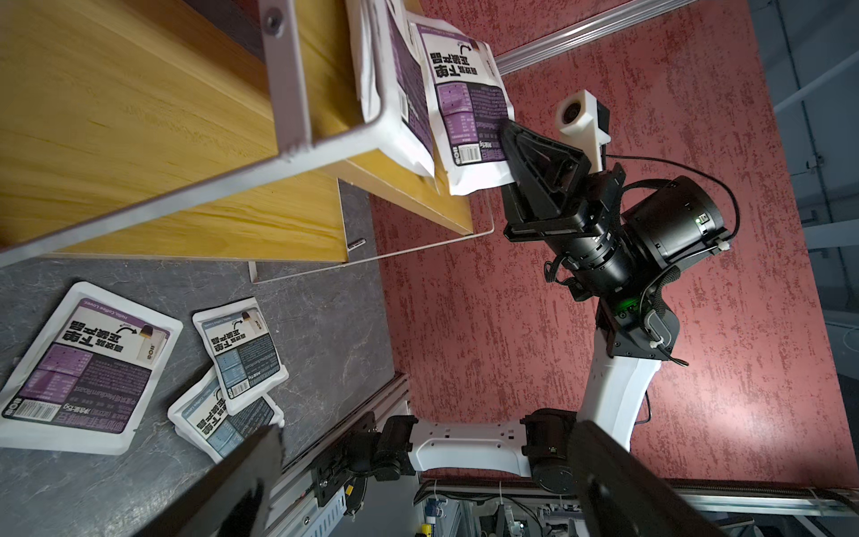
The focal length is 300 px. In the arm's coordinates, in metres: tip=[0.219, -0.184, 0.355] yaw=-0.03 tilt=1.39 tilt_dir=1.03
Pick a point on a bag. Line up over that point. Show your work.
Bag: pixel (76, 394)
Spot straight below the gripper: (79, 450)
Error right in the image ≈ 0.048 m
Error up in the image ≈ 0.044 m
Image right, in the arm's axes = (cos(yaw), sin(yaw)) = (cos(-0.03), sin(-0.03)) = (1.000, -0.030)
Image up, in the arm's axes = (-sin(yaw), cos(yaw)) = (0.030, 1.000)
Move = error right × image right + error up × image up = 0.048 × (1.000, -0.030) + 0.044 × (0.030, 1.000) = (0.049, 0.043) m
New position = tip + move = (0.219, -0.184) + (0.049, 0.043) = (0.268, -0.141) m
Distance to move = √(0.049² + 0.043²) = 0.065 m
Lined up before the move (within 0.02 m)? 0.065 ≥ 0.02, so no
